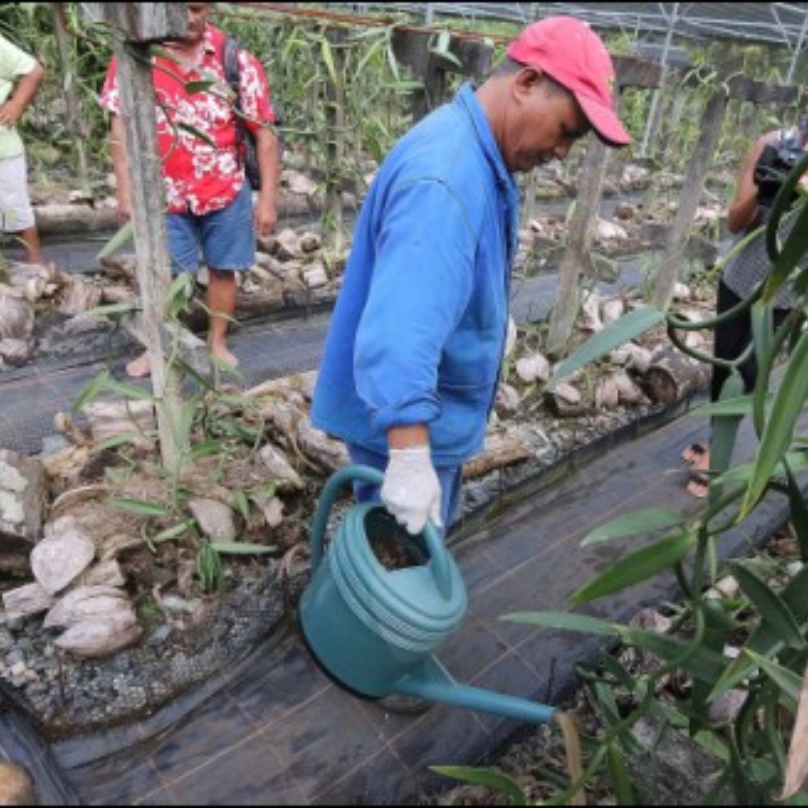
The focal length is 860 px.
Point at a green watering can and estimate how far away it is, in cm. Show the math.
Location: (389, 609)
Endpoints: (319, 500), (532, 722)
Size in pixels = √((532 − 319)² + (722 − 500)²) = 308 px
True size ≈ 51.1 cm
Distance = focal length × true size ÷ size in pixels = 860 × 51.1 ÷ 308 = 142.7 cm
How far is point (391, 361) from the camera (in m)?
1.350
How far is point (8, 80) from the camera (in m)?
3.062
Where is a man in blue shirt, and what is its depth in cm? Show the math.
Location: (450, 270)
Endpoints: (361, 497), (549, 18)
Size in pixels = √((549 − 361)² + (497 − 18)²) = 515 px
True size ≈ 86.4 cm
Distance = focal length × true size ÷ size in pixels = 860 × 86.4 ÷ 515 = 144.3 cm
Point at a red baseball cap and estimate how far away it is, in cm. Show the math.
Location: (576, 70)
Endpoints: (537, 23), (631, 142)
Size in pixels = √((631 − 537)² + (142 − 23)²) = 152 px
True size ≈ 25.4 cm
Distance = focal length × true size ÷ size in pixels = 860 × 25.4 ÷ 152 = 143.7 cm
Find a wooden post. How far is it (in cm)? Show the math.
Location: (589, 213)
Endpoints: (549, 352), (633, 58)
Size in pixels = √((633 − 549)² + (352 − 58)²) = 306 px
True size ≈ 109.6 cm
Distance = focal length × true size ÷ size in pixels = 860 × 109.6 ÷ 306 = 308.0 cm
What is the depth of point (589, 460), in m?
2.895
